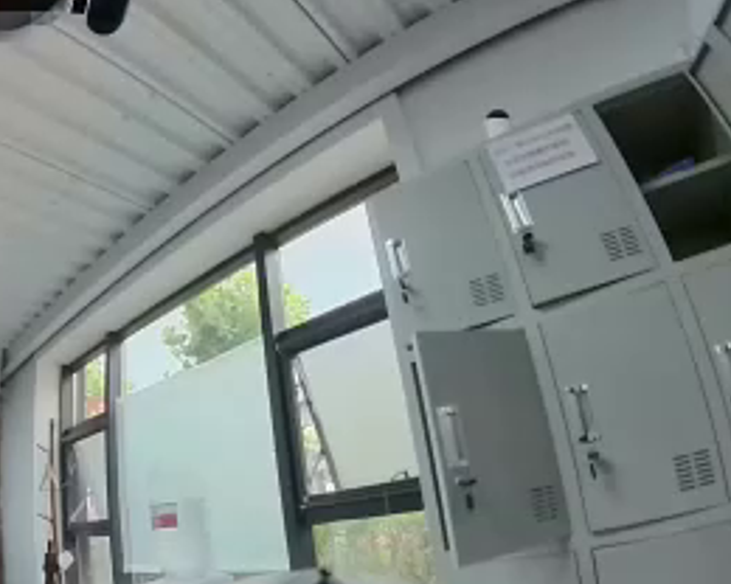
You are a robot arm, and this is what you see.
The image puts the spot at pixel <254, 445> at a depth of 2.1 metres.
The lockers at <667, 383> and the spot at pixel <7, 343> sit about 4.8 metres from each other.
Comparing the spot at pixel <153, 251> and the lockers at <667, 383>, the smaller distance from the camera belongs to the lockers at <667, 383>.
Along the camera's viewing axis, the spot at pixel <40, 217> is 2.2 metres out.
